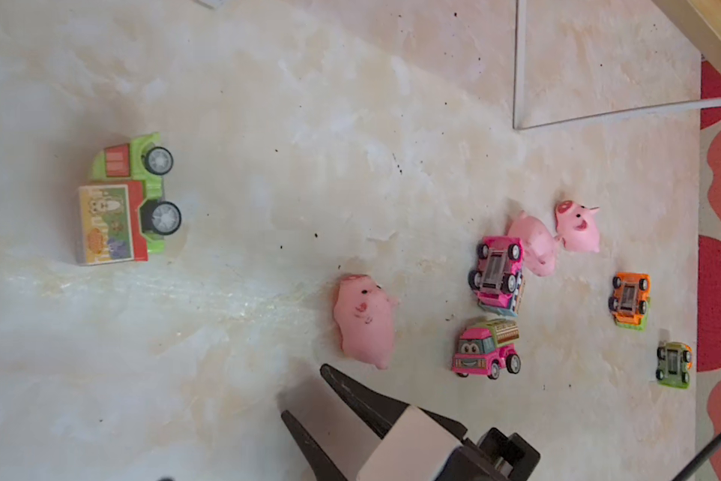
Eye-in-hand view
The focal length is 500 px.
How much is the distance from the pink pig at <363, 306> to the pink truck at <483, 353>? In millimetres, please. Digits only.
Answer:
108
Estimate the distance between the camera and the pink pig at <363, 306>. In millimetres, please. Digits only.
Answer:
288
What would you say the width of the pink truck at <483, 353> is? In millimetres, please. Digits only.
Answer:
43
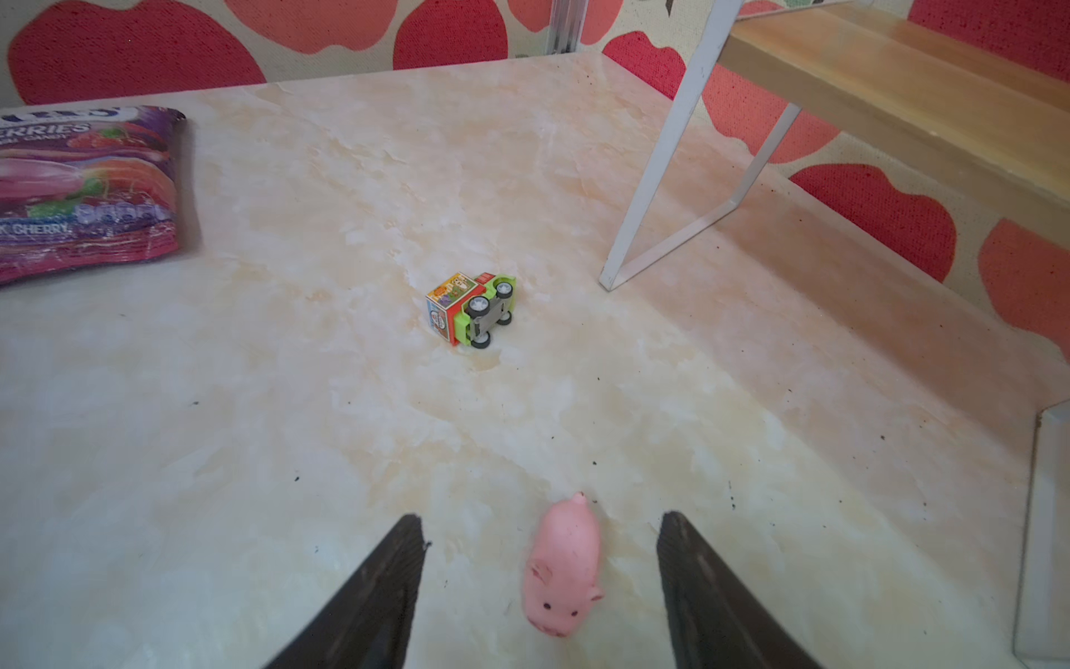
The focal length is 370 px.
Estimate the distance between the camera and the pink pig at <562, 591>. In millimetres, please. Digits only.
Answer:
163
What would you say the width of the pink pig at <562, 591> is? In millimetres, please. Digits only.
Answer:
34
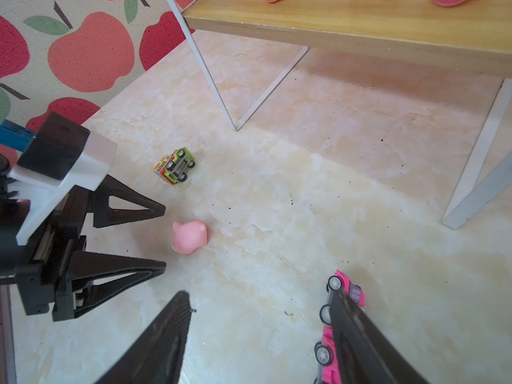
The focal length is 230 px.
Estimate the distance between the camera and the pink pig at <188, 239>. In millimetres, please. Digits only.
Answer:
266
